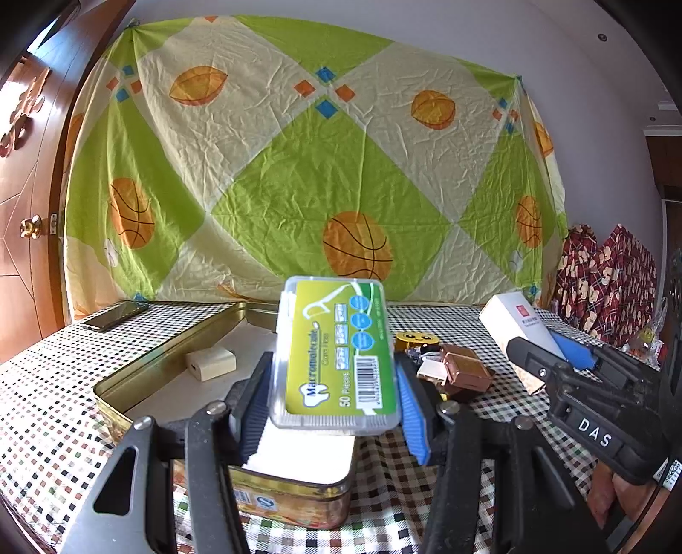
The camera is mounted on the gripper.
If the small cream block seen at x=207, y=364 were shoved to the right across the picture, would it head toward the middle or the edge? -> the middle
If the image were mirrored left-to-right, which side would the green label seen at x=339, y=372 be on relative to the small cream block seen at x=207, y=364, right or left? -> left
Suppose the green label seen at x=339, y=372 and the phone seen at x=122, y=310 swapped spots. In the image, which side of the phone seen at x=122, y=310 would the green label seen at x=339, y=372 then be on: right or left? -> left
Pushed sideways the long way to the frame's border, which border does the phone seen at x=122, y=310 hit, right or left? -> right
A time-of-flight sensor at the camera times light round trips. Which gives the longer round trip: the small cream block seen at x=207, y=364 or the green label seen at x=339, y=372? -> the small cream block
